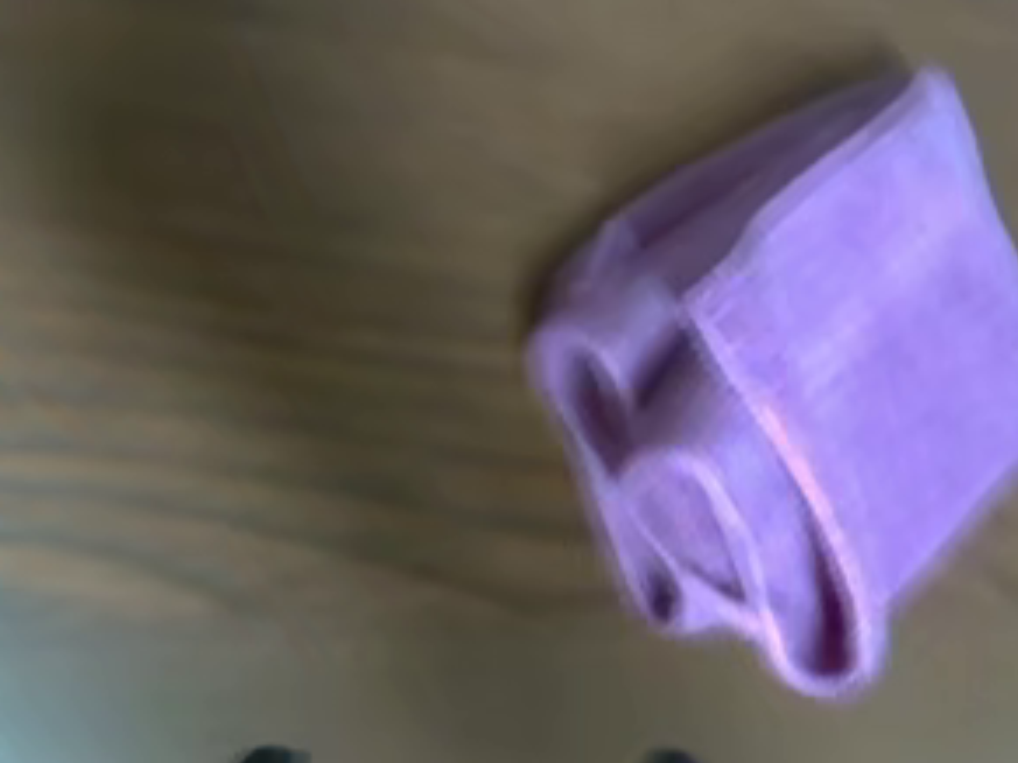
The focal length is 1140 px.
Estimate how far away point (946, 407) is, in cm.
30.4
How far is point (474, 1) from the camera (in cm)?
29.8
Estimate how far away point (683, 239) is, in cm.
28.5
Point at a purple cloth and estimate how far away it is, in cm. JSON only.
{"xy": [806, 379], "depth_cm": 28.1}
